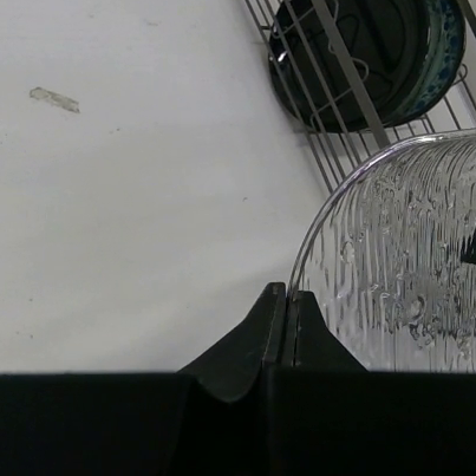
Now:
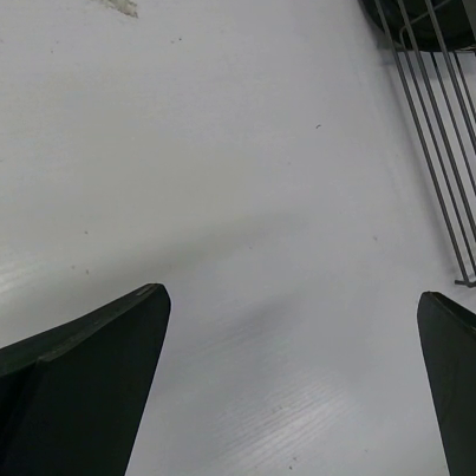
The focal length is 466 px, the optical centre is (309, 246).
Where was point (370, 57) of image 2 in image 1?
[287, 139]
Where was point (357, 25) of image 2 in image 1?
[274, 114]
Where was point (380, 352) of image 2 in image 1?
hidden
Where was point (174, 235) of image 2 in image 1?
[115, 299]
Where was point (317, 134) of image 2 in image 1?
[243, 205]
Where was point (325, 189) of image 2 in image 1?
[254, 253]
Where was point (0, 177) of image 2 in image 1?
out of view
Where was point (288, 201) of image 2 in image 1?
[221, 264]
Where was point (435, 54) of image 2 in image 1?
[341, 135]
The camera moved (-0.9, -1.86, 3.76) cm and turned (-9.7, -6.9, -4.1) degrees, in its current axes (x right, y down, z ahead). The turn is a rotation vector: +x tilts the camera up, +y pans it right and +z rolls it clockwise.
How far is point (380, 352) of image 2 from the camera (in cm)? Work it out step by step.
In image 1: hidden, so can't triangulate
Estimated depth ≈ 33.5 cm
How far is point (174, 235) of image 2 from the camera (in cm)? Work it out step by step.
In image 1: (115, 299)
Lens distortion: small
With the camera's turn undone = (115, 299) rotated by (9.7, 6.9, 4.1) degrees = (178, 208)
Parallax in y = 208 - 235 = -27 px
Pixels from centre = 208 - 246 = -38 px
Depth = (focal length × move down - pixels from centre × move ahead) / parallax = (466 × (-1.86) - (-38) × 3.76) / (-27) = (-866.76 - (-142.88)) / (-27) = -723.88 / (-27) = 26.8 cm
